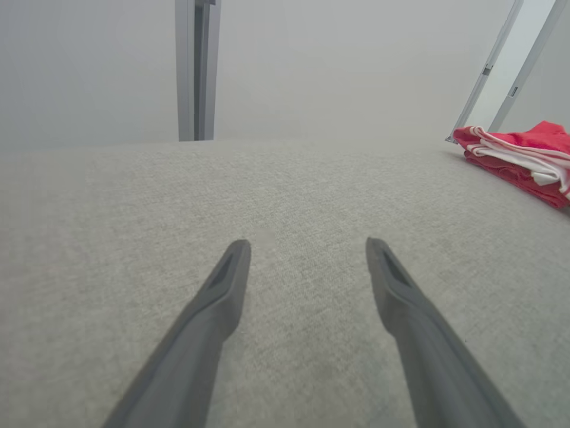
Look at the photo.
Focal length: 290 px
### So how far away from us is the spot at pixel (305, 69) in this picture in inches?
~23.1 in.

### Does the spot at pixel (110, 139) lie beyond 10 in of the camera?
Yes.

### Which is further into the scene, the spot at pixel (214, 169) or the spot at pixel (165, 69)?
The spot at pixel (165, 69).

### Measure how far the spot at pixel (305, 69) and the spot at pixel (335, 289) are from each other. [inches]
~21.8 in.

### Taking 3.7 in as the threshold, is the spot at pixel (267, 250) beyond it from the camera?
Yes.

### Depth to the spot at pixel (181, 40), please. [inches]
~17.6 in.

